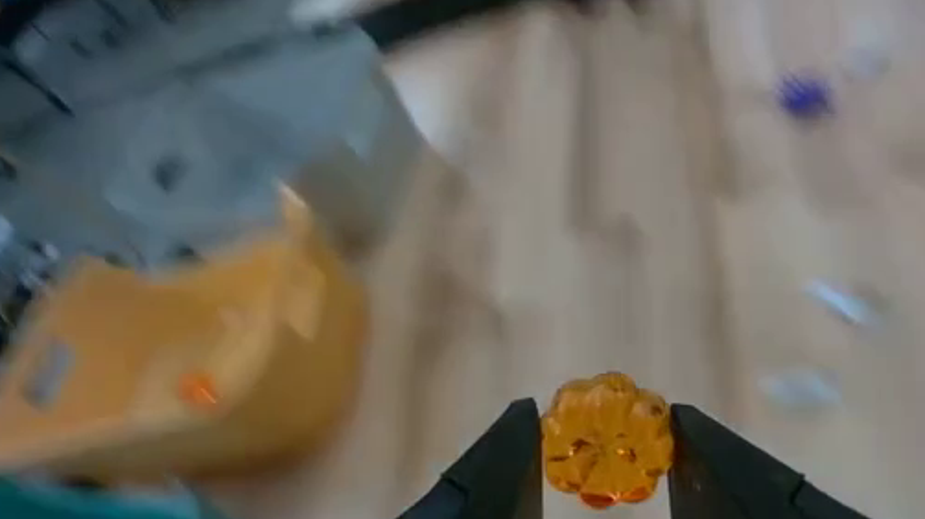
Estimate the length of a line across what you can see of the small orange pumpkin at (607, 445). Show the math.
Physical size ≈ 2.2 cm
Opposite edges: (600, 374), (614, 504)
Apparent size = √((614 - 600)² + (504 - 374)²) = 131 px
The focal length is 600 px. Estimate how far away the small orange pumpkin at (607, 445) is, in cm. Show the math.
Distance from the camera = focal length × physical size / apparent size = 600 × 2.2 / 131 = 10.1 cm
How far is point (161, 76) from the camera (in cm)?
321.1
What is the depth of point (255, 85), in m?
0.47
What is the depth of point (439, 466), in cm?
30.2
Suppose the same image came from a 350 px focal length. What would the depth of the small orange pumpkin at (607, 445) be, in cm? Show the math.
Distance from the camera = focal length × physical size / apparent size = 350 × 2.2 / 131 = 5.9 cm
